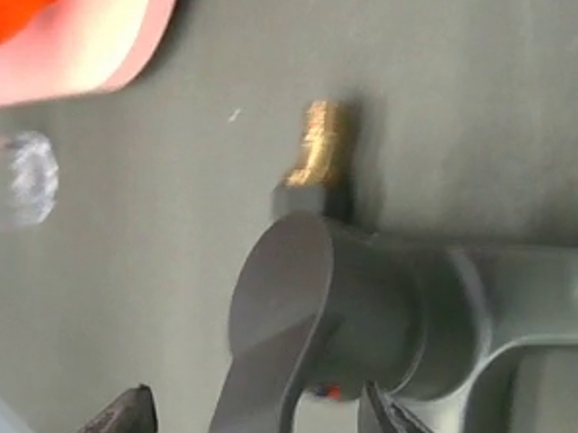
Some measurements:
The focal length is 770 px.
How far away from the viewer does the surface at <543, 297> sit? 8.4 inches
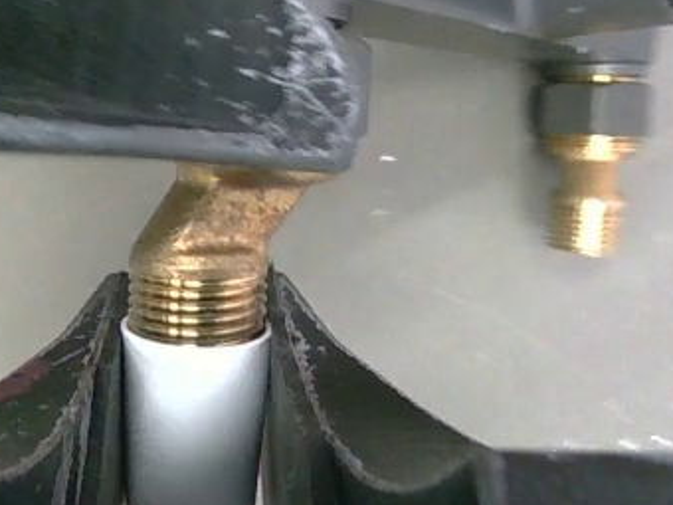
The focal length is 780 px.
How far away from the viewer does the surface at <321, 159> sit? 3.7 inches
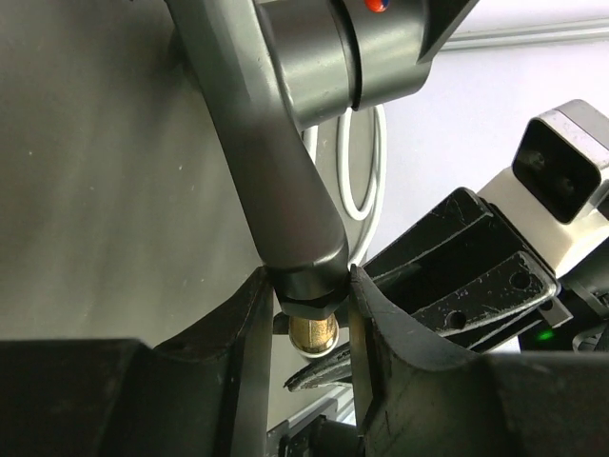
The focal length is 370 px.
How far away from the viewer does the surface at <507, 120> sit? 29.6 inches
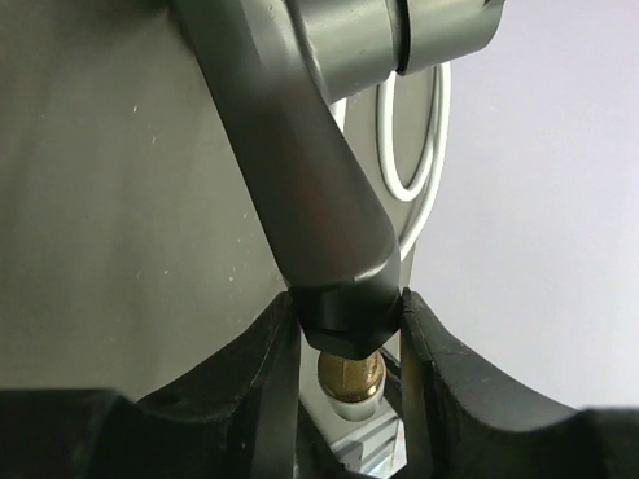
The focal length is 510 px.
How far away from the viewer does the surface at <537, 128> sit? 29.0 inches
